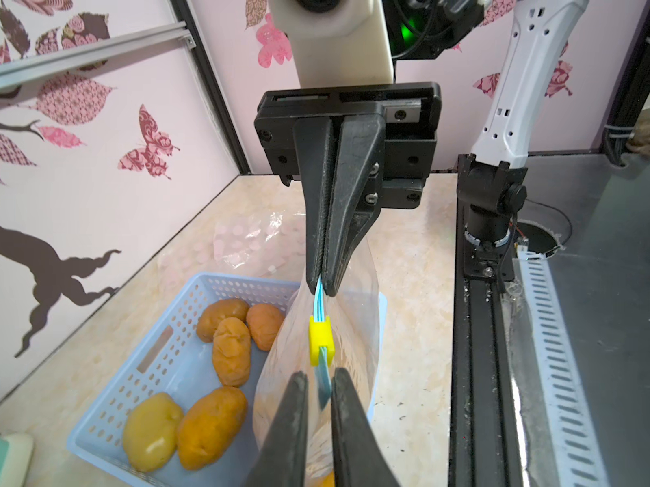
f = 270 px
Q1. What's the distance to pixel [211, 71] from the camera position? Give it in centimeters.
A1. Around 84.0 cm.

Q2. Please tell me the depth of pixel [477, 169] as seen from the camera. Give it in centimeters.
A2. That's 42.3 cm.

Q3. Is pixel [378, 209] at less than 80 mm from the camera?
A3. no

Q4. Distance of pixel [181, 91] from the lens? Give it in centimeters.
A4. The camera is 80.0 cm from pixel [181, 91].

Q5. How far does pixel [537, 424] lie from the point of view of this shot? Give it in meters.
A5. Estimated at 0.309 m.

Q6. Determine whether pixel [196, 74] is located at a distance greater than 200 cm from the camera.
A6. no

